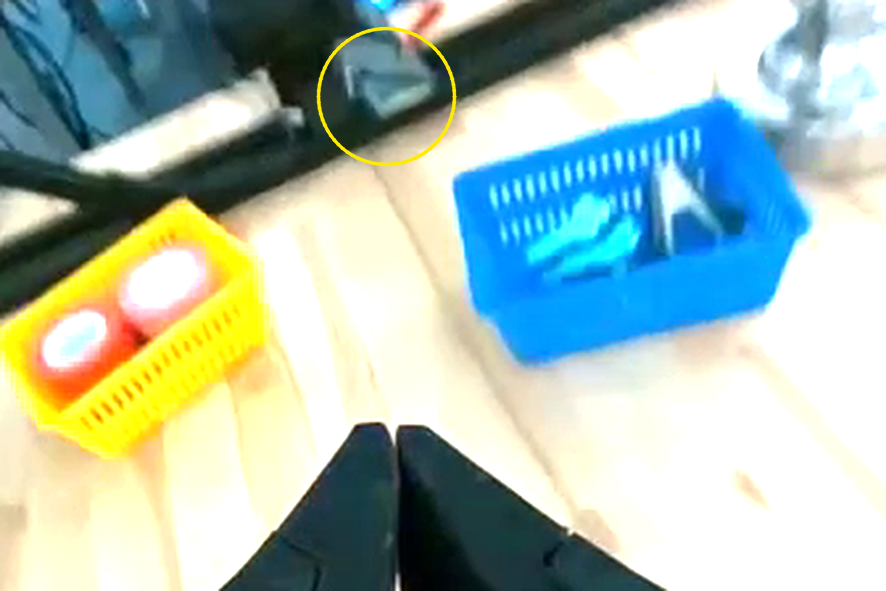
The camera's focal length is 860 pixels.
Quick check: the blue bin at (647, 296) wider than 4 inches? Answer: yes
